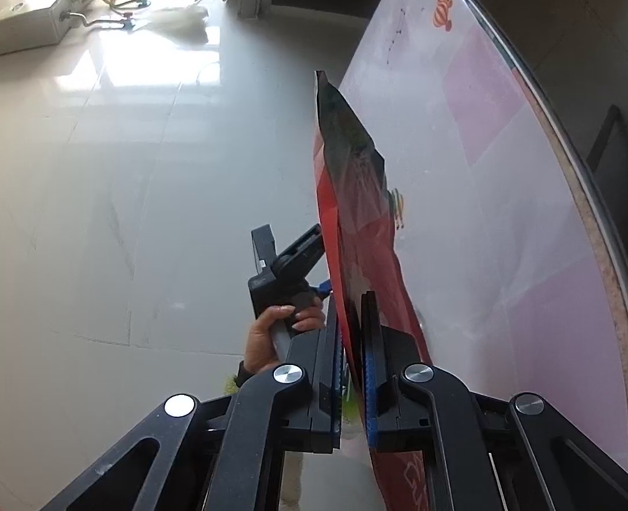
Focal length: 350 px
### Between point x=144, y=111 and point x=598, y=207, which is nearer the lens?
point x=598, y=207

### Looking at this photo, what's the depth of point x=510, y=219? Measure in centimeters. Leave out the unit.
20.9

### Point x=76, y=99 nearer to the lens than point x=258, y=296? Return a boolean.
false

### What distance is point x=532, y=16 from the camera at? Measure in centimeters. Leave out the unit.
60.7

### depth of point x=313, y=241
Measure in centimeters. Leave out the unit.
46.0

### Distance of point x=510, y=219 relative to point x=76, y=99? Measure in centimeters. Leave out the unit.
114.0

